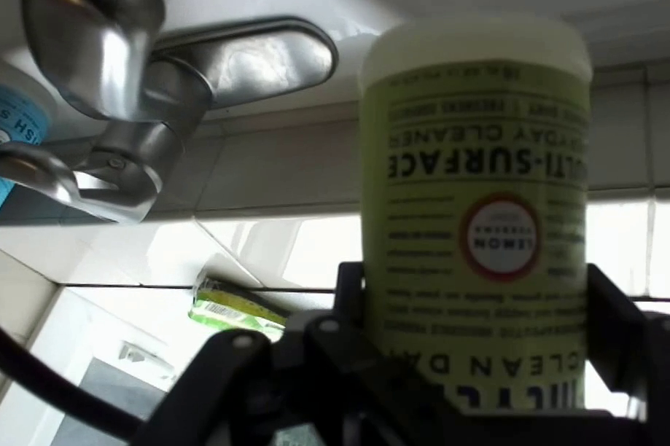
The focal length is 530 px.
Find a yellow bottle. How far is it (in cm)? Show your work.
Position in the image: (479, 182)
Endpoints: (361, 214), (585, 214)
Span in pixels = 585 − 361 = 224 px
True span ≈ 5.9 cm
Depth = focal length × true span / span in pixels = 530 × 5.9 / 224 = 14.0 cm
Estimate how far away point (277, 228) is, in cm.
38.8
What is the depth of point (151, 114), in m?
0.345
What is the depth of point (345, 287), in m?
0.144
